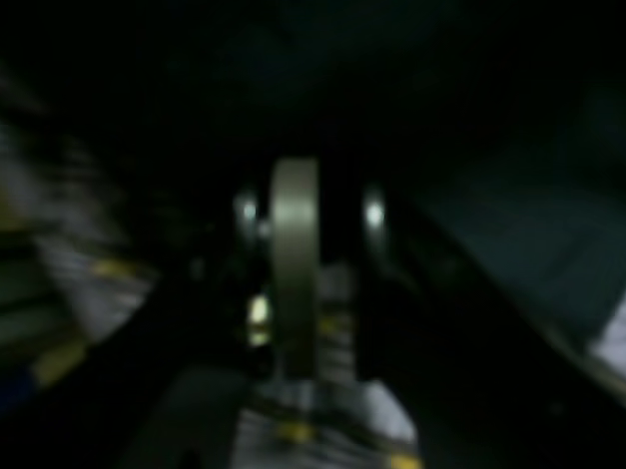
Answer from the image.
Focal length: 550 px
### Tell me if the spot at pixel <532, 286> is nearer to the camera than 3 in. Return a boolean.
False

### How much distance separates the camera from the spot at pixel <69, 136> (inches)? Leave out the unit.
5.5

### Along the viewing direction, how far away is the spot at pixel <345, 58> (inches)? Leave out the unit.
5.1

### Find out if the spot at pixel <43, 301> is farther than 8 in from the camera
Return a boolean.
True

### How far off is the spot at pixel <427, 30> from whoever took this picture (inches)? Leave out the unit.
4.9

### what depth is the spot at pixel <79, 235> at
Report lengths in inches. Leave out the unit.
5.6

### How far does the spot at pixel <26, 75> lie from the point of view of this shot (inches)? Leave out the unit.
5.5

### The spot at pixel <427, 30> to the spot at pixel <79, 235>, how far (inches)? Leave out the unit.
3.9

